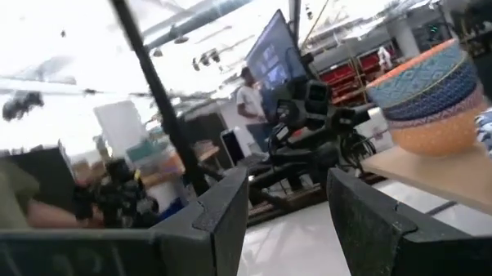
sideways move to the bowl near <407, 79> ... Right: 0.168 meters
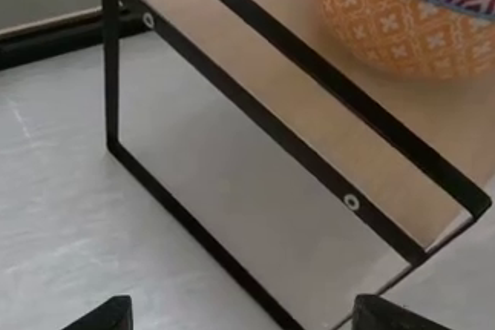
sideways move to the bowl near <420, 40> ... Right: 0.086 meters
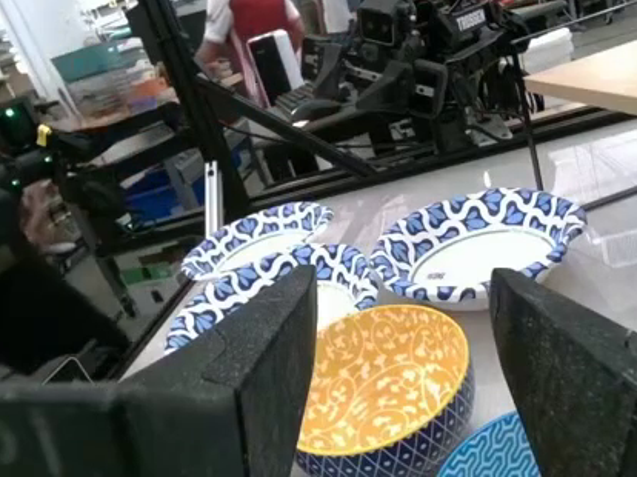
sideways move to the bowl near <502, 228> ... Right: 0.137 meters
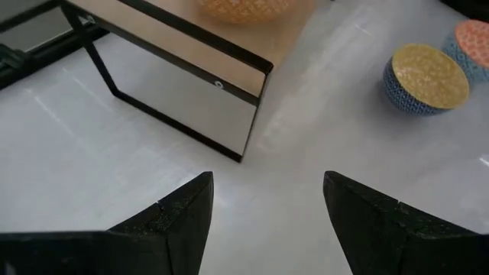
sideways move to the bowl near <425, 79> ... Right: 0.265 meters
